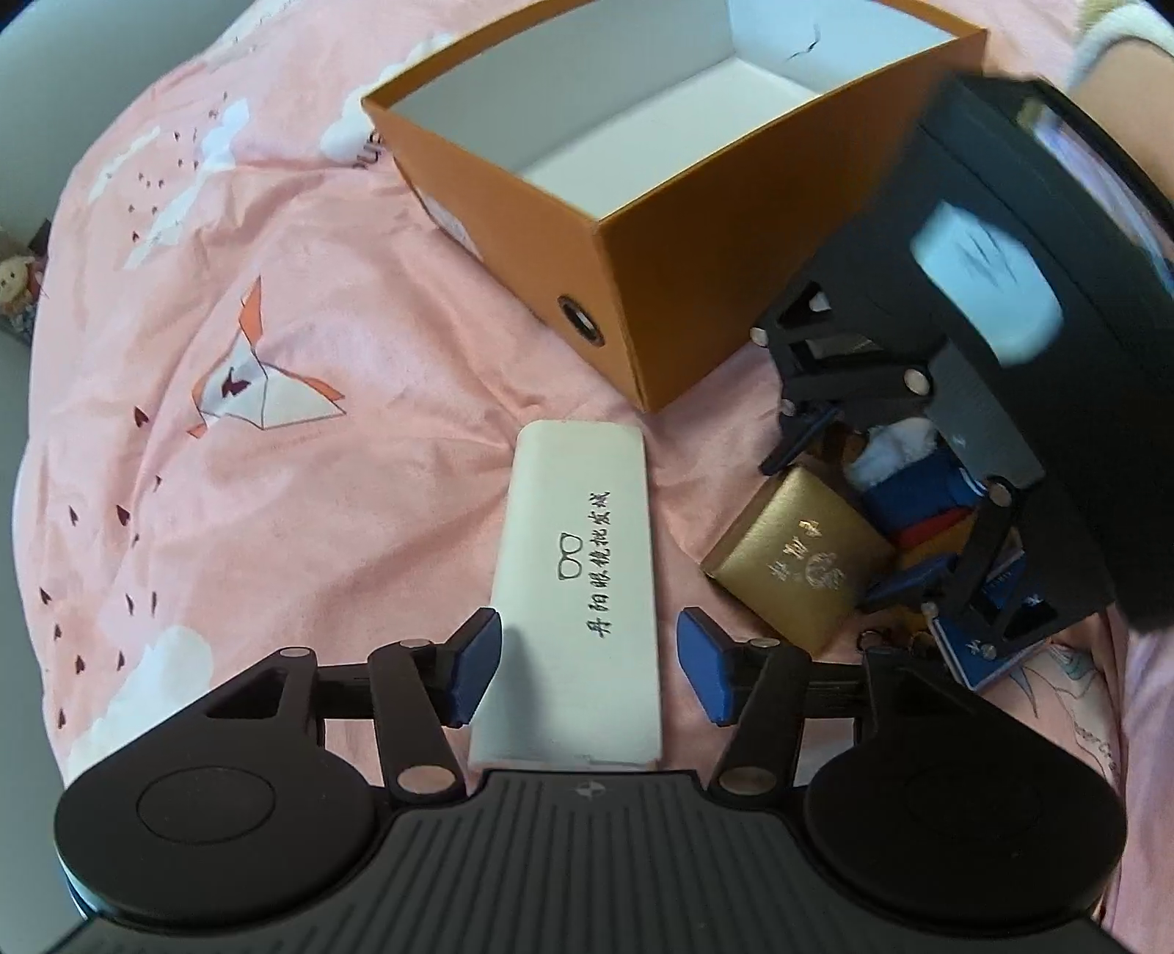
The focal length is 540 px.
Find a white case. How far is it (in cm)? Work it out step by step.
Position in the image: (581, 586)
Endpoints: (491, 596), (655, 596)
Apparent size = 655 - 491 = 164 px
True size ~ 5.7 cm
Distance from the camera = focal length * true size / apparent size = 540 * 5.7 / 164 = 18.8 cm
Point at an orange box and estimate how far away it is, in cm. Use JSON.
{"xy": [735, 243], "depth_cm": 17.8}
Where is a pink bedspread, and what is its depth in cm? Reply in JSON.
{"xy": [352, 309], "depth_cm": 25.9}
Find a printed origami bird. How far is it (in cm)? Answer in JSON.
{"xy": [252, 380], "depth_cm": 25.3}
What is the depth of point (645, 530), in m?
0.204
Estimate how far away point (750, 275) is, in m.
0.199
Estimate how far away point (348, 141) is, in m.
0.308
